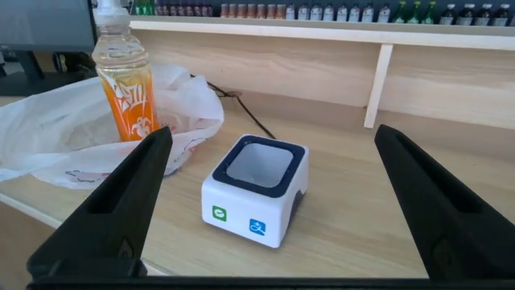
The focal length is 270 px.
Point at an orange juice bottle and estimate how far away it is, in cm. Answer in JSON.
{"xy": [121, 55], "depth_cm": 33.5}
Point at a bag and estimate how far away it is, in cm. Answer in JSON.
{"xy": [61, 146], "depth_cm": 45.7}
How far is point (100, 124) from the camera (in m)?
0.534
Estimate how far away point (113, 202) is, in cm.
8.2
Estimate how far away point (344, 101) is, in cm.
62.8
